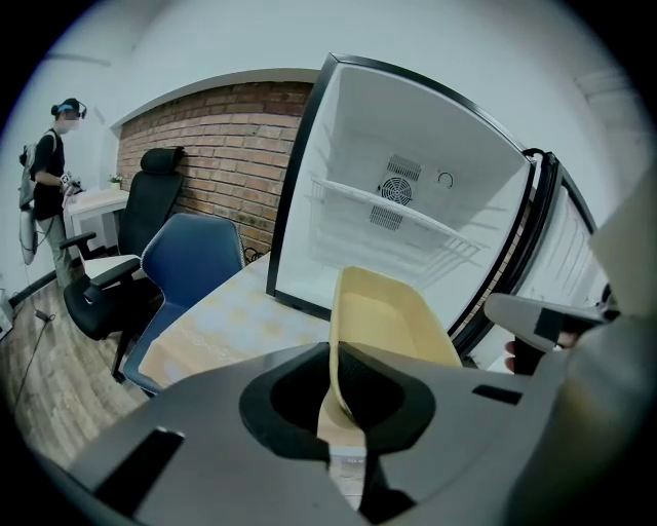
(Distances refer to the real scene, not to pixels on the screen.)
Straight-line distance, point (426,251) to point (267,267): 48.9 cm.
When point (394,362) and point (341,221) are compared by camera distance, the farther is point (341,221).
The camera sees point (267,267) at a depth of 45.0 cm.
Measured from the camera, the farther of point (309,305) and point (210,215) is point (210,215).
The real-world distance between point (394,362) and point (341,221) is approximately 41.1 cm.
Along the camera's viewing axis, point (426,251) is 43.1 cm out.
